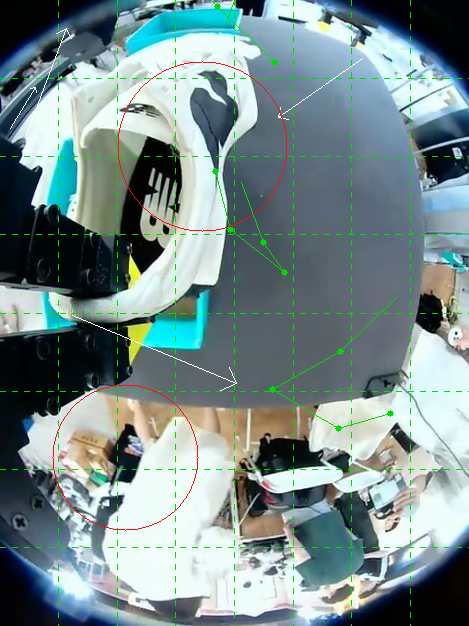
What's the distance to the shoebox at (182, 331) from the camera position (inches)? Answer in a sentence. The estimated depth of the shoebox at (182, 331) from the camera is 13.3in.
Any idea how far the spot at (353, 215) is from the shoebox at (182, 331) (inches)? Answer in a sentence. The shoebox at (182, 331) lies at a distance from the spot at (353, 215) of about 17.8in.
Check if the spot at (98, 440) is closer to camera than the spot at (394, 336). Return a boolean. false
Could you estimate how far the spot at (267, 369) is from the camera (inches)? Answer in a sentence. The depth of the spot at (267, 369) is 18.3in.
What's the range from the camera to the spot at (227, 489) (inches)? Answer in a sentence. Relative to the camera, the spot at (227, 489) sits at a depth of 22.7in.
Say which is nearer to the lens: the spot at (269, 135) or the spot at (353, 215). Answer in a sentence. Out of the spot at (269, 135) and the spot at (353, 215), closest to the camera is the spot at (269, 135).
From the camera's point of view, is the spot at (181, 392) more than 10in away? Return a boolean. true
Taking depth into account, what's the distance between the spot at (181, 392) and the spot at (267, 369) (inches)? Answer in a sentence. The distance separating the spot at (181, 392) and the spot at (267, 369) is roughly 8.5in.
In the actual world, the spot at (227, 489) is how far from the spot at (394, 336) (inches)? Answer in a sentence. distance from the spot at (227, 489) to the spot at (394, 336) is roughly 31.4in
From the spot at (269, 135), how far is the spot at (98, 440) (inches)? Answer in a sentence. Measured point to point, the spot at (269, 135) and the spot at (98, 440) are 91.0in apart.
